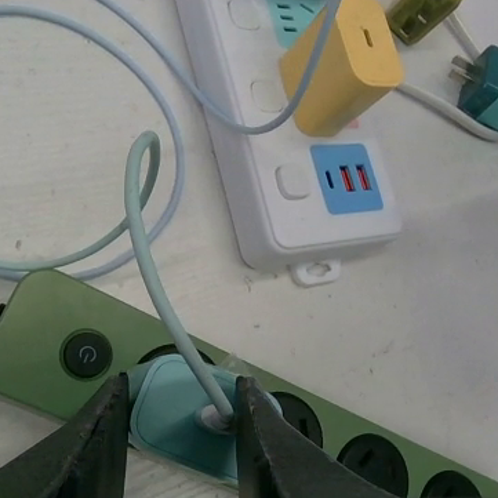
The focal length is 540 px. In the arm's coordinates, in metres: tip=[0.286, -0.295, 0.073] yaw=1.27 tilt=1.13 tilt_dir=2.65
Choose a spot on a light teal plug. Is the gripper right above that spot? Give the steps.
Light teal plug: pixel (180, 428)
Going straight down, the gripper lands at: (186, 387)
Gap right in the image ~ -0.003 m
Gap up in the image ~ -0.011 m
Image right, in the arm's axes = (cos(yaw), sin(yaw)) = (cos(1.27), sin(1.27)) = (0.296, 0.955)
Image up, in the arm's axes = (-sin(yaw), cos(yaw)) = (-0.955, 0.296)
Move = gap right * image right + gap up * image up = -0.003 * (0.296, 0.955) + (-0.011) * (-0.955, 0.296) = (0.010, -0.006) m
New position = tip + move = (0.286, -0.295) + (0.010, -0.006) = (0.296, -0.301) m
Distance to move = sqrt(0.010**2 + (-0.006)**2) = 0.012 m
Lined up (within 0.02 m)? 0.012 < 0.02, so yes
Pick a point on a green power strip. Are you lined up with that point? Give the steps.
Green power strip: pixel (42, 333)
Going straight down, the gripper lands at: (186, 387)
Gap right in the image ~ -0.036 m
Gap up in the image ~ 0.019 m
Image right, in the arm's axes = (cos(yaw), sin(yaw)) = (cos(1.27), sin(1.27)) = (0.296, 0.955)
Image up, in the arm's axes = (-sin(yaw), cos(yaw)) = (-0.955, 0.296)
Move = gap right * image right + gap up * image up = -0.036 * (0.296, 0.955) + 0.019 * (-0.955, 0.296) = (-0.029, -0.029) m
New position = tip + move = (0.286, -0.295) + (-0.029, -0.029) = (0.257, -0.324) m
Distance to move = sqrt((-0.029)**2 + (-0.029)**2) = 0.041 m
Lined up (within 0.02 m)? 0.041 >= 0.02, so no
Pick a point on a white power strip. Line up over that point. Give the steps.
White power strip: pixel (317, 225)
Going straight down, the gripper lands at: (186, 387)
Gap right in the image ~ 0.073 m
Gap up in the image ~ 0.074 m
Image right, in the arm's axes = (cos(yaw), sin(yaw)) = (cos(1.27), sin(1.27)) = (0.296, 0.955)
Image up, in the arm's axes = (-sin(yaw), cos(yaw)) = (-0.955, 0.296)
Move = gap right * image right + gap up * image up = 0.073 * (0.296, 0.955) + 0.074 * (-0.955, 0.296) = (-0.049, 0.092) m
New position = tip + move = (0.286, -0.295) + (-0.049, 0.092) = (0.237, -0.203) m
Distance to move = sqrt((-0.049)**2 + 0.092**2) = 0.104 m
Lined up already (within 0.02 m)? 0.104 >= 0.02, so no
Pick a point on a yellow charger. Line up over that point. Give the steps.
Yellow charger: pixel (341, 62)
Going straight down, the gripper lands at: (186, 387)
Gap right in the image ~ 0.064 m
Gap up in the image ~ 0.127 m
Image right, in the arm's axes = (cos(yaw), sin(yaw)) = (cos(1.27), sin(1.27)) = (0.296, 0.955)
Image up, in the arm's axes = (-sin(yaw), cos(yaw)) = (-0.955, 0.296)
Move = gap right * image right + gap up * image up = 0.064 * (0.296, 0.955) + 0.127 * (-0.955, 0.296) = (-0.102, 0.099) m
New position = tip + move = (0.286, -0.295) + (-0.102, 0.099) = (0.184, -0.196) m
Distance to move = sqrt((-0.102)**2 + 0.099**2) = 0.142 m
Lined up already (within 0.02 m)? 0.142 >= 0.02, so no
